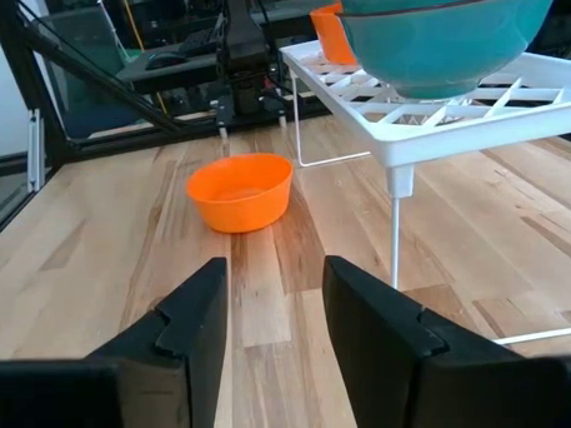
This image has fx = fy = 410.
In the plane at right angles to the fingers, the tool must move to align with the top bowl at 362,1 by 5.4 cm to the right and 8.1 cm up.
In the pointing direction, the distance still to close between the jaws and the orange bowl at 238,189 is 38.4 cm.
In the camera picture, the vertical way to aim at the table bowl at 431,48 is up.
To be in line with the table bowl at 431,48, the fingertips should slide 8.7 cm to the right.
Compared with the fingertips, the orange bowl at 238,189 sits off to the side by 1.4 cm to the left.
